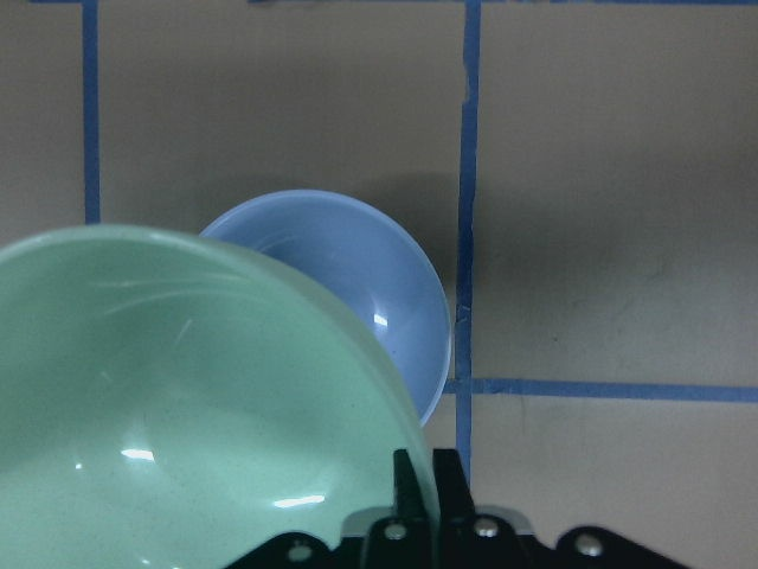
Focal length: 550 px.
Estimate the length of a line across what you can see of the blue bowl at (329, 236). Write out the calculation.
Actual span: about 12.3 cm
Edge pixels: (262, 196), (449, 357)
Span in pixels = sqrt((449 - 262)^2 + (357 - 196)^2) = 247 px
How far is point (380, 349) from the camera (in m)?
0.176
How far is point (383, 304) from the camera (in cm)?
33.1
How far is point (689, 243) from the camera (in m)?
0.338
